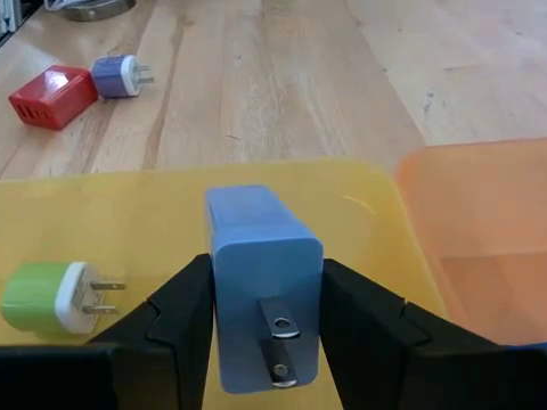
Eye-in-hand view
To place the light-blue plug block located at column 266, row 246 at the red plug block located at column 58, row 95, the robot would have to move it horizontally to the left in the image.
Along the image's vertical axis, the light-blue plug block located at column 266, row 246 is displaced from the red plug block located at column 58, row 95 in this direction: down.
